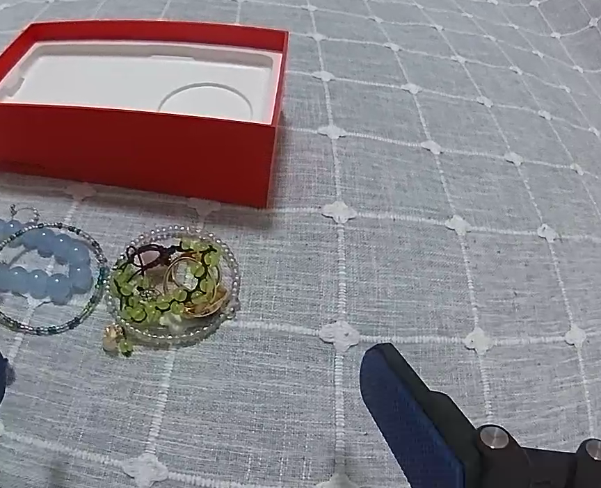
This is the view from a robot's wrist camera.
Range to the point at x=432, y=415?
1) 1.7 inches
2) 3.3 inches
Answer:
2
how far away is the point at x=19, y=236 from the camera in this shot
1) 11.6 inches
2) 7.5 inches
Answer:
2
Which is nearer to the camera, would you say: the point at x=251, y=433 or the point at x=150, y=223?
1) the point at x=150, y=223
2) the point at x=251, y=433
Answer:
2
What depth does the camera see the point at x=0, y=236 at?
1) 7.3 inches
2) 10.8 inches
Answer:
1
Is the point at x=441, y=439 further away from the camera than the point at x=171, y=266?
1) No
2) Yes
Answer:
1
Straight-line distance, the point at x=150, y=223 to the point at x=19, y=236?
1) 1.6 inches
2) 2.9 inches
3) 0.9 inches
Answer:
2
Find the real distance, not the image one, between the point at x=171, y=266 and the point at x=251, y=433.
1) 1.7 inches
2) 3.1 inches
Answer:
2
